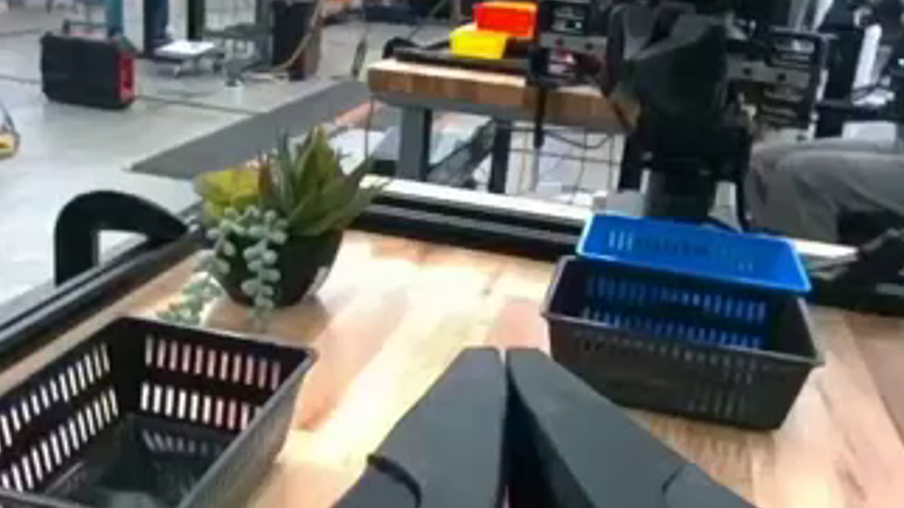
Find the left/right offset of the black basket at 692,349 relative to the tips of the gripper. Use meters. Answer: 0.13 m right
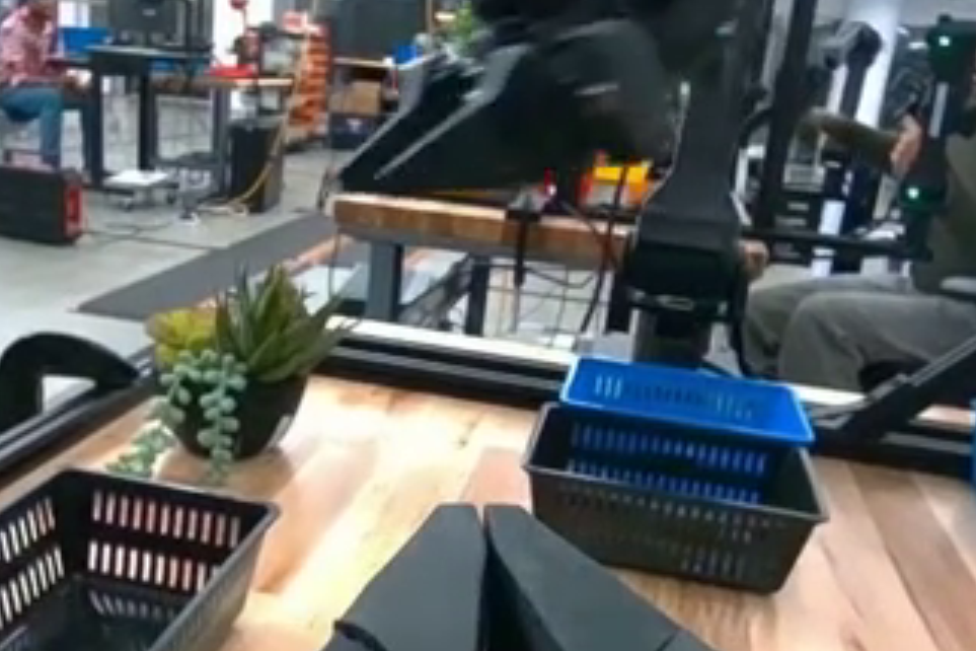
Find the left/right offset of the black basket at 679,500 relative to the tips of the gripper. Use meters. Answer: 0.13 m right
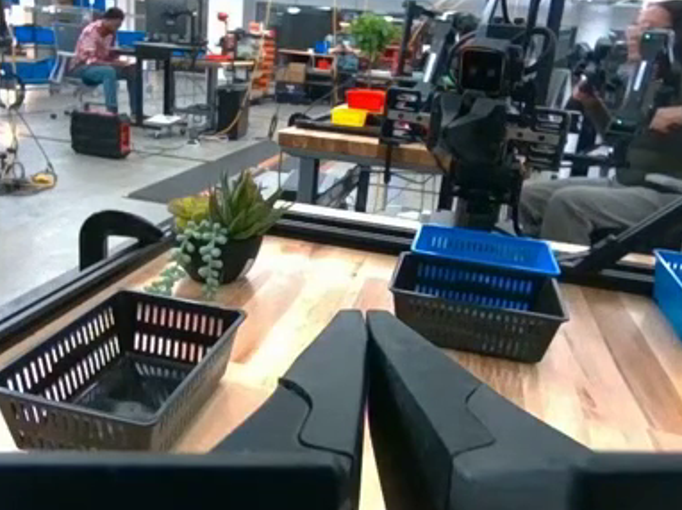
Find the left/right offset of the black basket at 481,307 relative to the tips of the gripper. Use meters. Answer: 0.13 m right
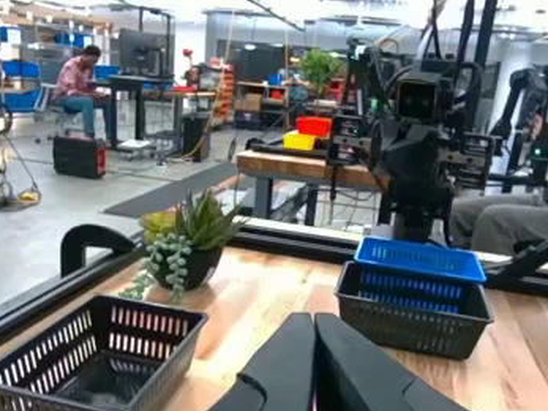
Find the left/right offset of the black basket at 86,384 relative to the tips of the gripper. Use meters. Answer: 0.16 m left
